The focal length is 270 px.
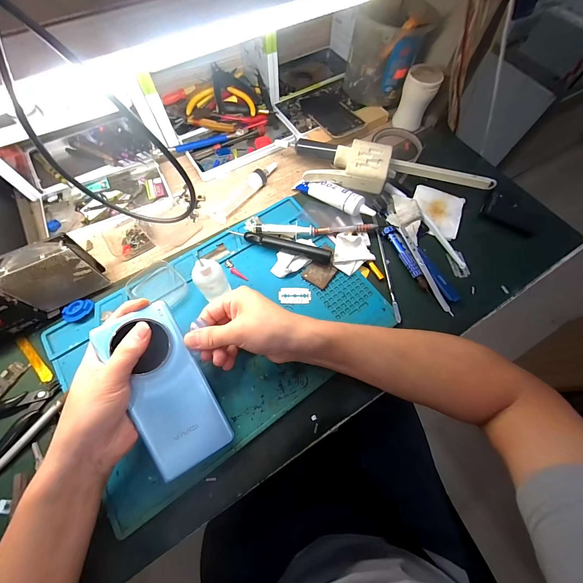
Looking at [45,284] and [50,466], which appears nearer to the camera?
[50,466]

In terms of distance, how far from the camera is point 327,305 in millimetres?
360

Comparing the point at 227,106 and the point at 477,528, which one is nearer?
the point at 227,106

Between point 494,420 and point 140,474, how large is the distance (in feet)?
1.163

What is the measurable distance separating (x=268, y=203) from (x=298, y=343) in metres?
0.252

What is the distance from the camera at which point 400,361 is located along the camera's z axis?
10.95 inches

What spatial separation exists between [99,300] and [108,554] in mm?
265

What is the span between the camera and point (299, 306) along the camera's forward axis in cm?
35.9

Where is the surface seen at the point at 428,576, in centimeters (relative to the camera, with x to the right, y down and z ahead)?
(16.7, 34.7, 33.2)

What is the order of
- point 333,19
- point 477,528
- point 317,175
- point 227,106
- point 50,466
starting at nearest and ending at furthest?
1. point 50,466
2. point 317,175
3. point 227,106
4. point 333,19
5. point 477,528

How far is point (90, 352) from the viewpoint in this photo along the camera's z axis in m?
0.262

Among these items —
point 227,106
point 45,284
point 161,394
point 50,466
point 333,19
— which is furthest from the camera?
point 333,19

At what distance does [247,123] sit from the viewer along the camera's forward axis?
1.603ft

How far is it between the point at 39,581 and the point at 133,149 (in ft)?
1.682

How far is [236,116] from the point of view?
47.9cm

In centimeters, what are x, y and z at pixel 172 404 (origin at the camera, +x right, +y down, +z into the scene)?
(-12.2, 11.5, 27.9)

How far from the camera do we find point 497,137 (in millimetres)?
809

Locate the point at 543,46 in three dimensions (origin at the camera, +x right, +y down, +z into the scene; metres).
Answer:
(0.725, -0.706, 0.787)

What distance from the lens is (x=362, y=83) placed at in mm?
471

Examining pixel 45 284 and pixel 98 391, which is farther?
pixel 45 284

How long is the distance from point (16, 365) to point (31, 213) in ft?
0.752

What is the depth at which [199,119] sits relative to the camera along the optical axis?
45.8cm

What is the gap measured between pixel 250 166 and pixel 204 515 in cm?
47.8
